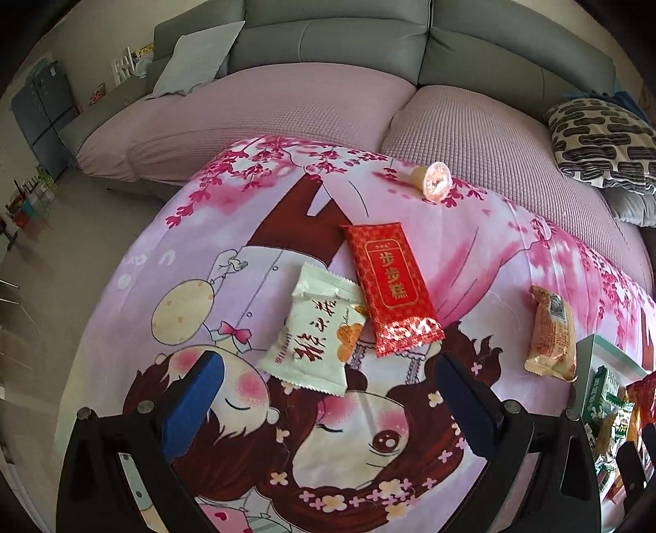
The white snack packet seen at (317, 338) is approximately 2.1 in in width.
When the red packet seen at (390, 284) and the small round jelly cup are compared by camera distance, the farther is the small round jelly cup.
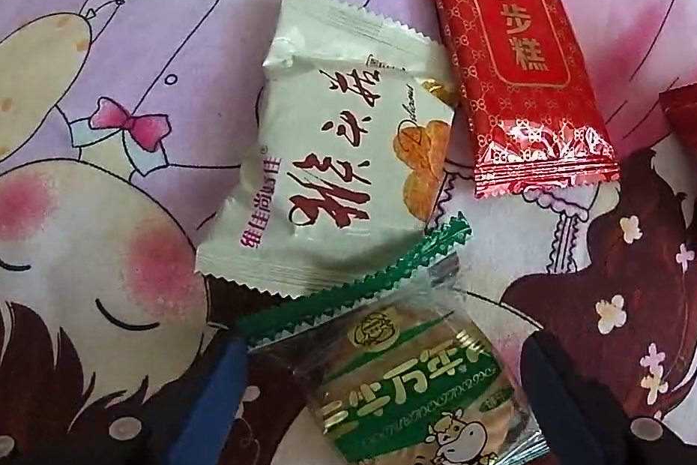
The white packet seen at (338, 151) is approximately 2.0 in in width.
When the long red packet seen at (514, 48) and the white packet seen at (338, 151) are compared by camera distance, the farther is the long red packet.
